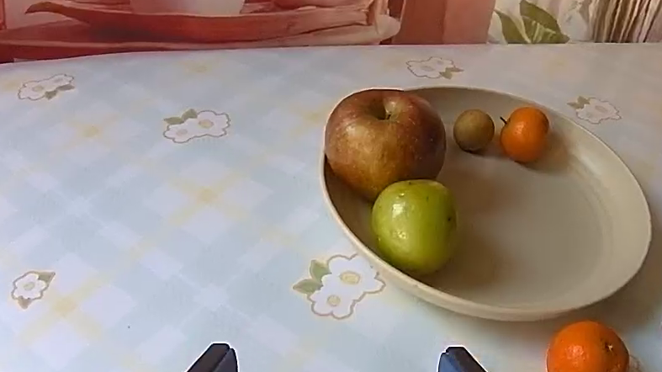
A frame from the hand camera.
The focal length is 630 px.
1. Scanning sideways across the image, starting from which edge, left or right, would the loose orange seen at (589, 358) turn up later?
left
2. Which is safer from a crop that removes the bottom part of the photo, the red apple seen at (385, 140) or the loose orange seen at (589, 358)?
the red apple
3. If a vertical crop line were drawn between the loose orange seen at (589, 358) and the green apple seen at (415, 226), which side, right or left, should you keep to retain the green apple seen at (415, 226)?
left
4. Which is nearer to bumping into the top border of the picture: the loose orange seen at (589, 358) or the red apple seen at (385, 140)?
the red apple
